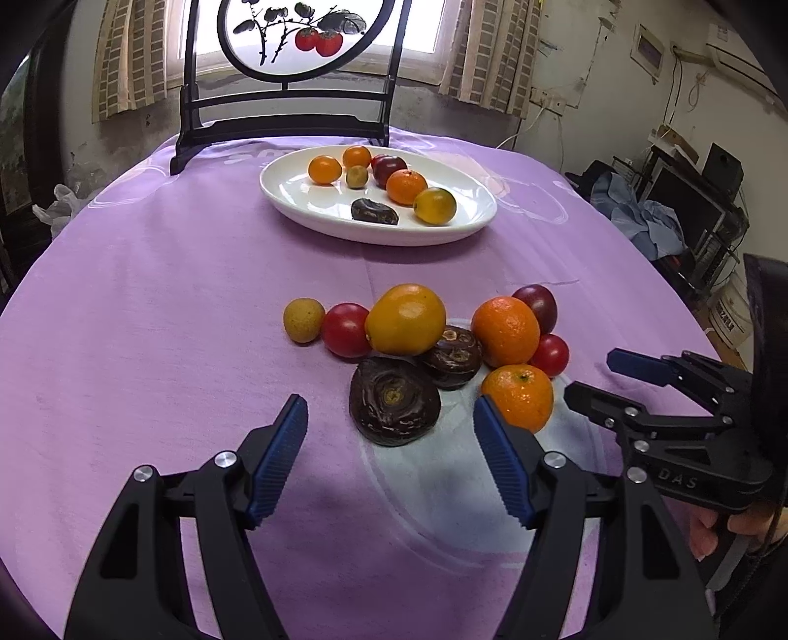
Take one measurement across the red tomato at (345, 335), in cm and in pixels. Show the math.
Real span ≈ 3.0 cm
Opposite edges: (344, 303), (347, 357)
Span in pixels = √((347 − 344)² + (357 − 303)²) = 54 px
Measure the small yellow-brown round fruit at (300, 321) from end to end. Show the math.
Real span ≈ 2.7 cm
Opposite edges: (295, 342), (308, 298)
Span in pixels = √((308 − 295)² + (342 − 298)²) = 46 px
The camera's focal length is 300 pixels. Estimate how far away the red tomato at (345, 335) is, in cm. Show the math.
Distance from the camera = focal length × real span / span in pixels = 300 × 3.0 / 54 = 16.7 cm
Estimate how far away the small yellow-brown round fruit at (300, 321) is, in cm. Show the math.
Distance from the camera = focal length × real span / span in pixels = 300 × 2.7 / 46 = 17.6 cm
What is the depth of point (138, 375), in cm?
13.5
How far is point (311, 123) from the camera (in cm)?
41.1
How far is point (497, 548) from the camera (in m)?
0.109
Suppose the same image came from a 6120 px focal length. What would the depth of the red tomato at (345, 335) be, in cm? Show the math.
Distance from the camera = focal length × real span / span in pixels = 6120 × 3.0 / 54 = 340.0 cm
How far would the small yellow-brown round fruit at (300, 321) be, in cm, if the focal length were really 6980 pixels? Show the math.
Distance from the camera = focal length × real span / span in pixels = 6980 × 2.7 / 46 = 409.7 cm
